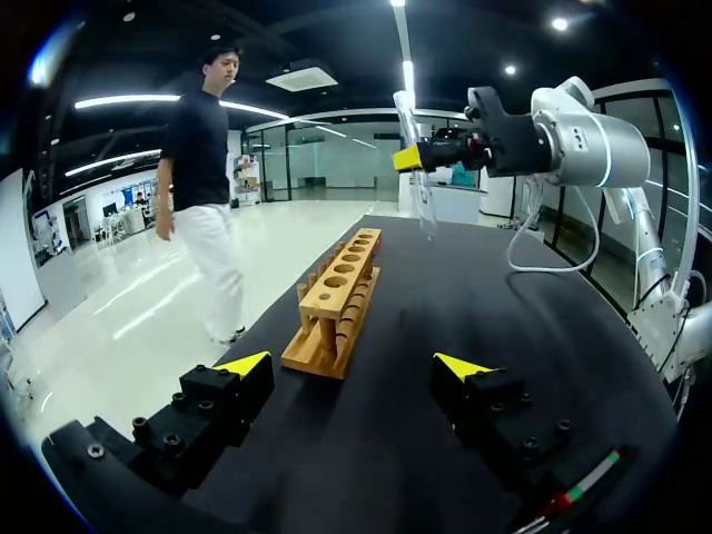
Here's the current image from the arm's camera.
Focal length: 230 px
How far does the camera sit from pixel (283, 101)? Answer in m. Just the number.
4.09
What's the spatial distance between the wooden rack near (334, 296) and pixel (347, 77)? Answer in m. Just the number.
4.75
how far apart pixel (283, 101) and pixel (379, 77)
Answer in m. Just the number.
2.31
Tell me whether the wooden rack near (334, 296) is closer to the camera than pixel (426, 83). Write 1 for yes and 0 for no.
1
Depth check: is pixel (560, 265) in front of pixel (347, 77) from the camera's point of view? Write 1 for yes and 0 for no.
1
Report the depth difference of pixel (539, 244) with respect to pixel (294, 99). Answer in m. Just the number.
-3.42
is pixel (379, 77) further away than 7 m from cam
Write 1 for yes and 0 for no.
0
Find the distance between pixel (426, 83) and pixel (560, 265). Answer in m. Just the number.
4.62
